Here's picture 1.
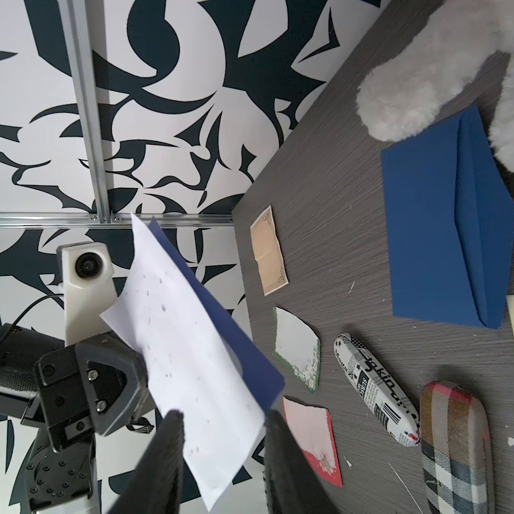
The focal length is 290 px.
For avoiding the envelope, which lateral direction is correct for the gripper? left
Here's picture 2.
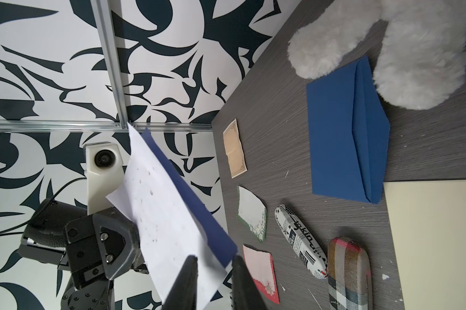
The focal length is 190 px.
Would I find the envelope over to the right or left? right
